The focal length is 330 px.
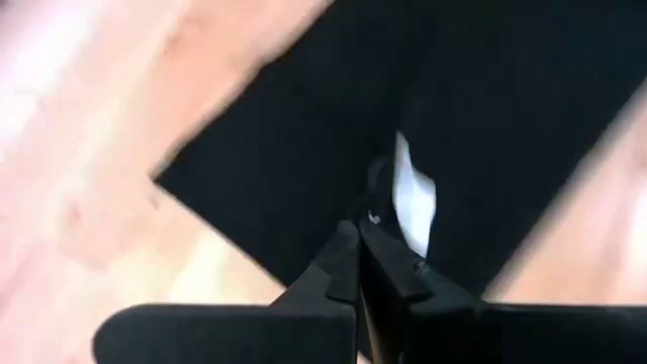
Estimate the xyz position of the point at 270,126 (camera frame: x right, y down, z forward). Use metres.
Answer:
(-0.043, -0.045, 0.250)

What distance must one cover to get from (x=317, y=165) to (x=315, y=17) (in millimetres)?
123

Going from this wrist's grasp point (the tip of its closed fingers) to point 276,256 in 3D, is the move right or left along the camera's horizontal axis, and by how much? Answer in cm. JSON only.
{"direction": "left", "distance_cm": 4.6}

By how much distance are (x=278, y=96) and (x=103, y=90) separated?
0.13 m

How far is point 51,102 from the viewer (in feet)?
0.77

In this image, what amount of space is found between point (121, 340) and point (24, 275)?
259 mm

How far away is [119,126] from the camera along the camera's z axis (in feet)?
0.78

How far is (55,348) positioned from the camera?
0.701 ft

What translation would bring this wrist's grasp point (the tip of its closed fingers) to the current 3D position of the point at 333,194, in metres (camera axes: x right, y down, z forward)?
(-0.005, -0.012, 0.138)

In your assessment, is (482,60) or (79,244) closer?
(79,244)

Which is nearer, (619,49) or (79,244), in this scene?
(79,244)

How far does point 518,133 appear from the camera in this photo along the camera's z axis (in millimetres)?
267

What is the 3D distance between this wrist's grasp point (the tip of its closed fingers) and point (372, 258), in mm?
28

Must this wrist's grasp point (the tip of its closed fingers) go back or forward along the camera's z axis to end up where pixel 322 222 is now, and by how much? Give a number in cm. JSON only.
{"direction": "forward", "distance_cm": 13.4}

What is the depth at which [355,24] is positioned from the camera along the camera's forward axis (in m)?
0.27

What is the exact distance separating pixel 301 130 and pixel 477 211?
15.2 centimetres

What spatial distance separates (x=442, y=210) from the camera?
25.4 cm

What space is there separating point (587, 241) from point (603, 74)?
0.477ft

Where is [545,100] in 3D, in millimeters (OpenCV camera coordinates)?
(185, -72, 273)

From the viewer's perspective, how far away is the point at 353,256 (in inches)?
3.08

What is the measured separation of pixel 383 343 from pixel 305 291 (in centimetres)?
2.7

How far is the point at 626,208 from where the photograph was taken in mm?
273

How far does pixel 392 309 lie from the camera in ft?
0.22

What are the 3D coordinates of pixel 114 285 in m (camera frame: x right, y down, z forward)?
(-0.146, 0.069, 0.223)
